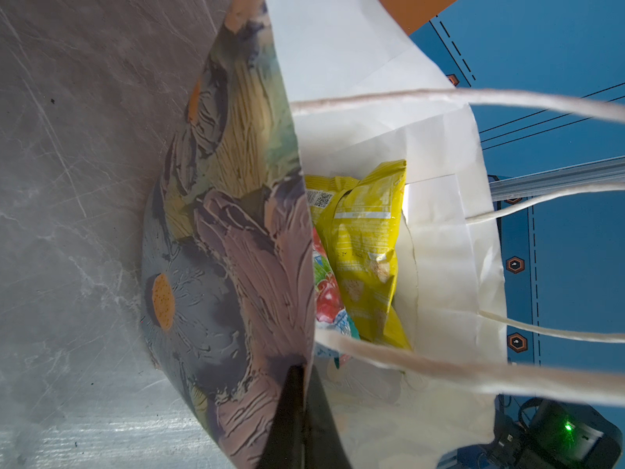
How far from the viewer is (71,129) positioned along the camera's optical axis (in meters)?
0.235

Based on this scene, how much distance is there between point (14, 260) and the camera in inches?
8.15

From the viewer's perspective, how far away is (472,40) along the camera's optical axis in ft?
1.438

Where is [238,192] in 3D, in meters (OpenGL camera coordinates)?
(-0.026, 0.014, -0.089)

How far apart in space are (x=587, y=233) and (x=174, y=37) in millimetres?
1007

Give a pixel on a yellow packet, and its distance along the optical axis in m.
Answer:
(364, 243), 0.208 m

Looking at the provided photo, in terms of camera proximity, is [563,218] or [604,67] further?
[563,218]

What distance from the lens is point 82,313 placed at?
9.14 inches

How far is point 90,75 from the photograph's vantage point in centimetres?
24.7

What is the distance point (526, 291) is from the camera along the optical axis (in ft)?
2.585

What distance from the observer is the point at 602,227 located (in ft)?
2.289

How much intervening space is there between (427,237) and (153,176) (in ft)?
0.936

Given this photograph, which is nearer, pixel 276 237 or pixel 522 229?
pixel 276 237

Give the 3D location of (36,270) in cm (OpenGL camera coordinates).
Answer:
(-23.3, -2.8, -21.5)

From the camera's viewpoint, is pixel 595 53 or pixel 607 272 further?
pixel 607 272

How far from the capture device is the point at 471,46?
0.448 meters

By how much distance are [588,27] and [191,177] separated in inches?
24.17

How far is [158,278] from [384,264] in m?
0.164
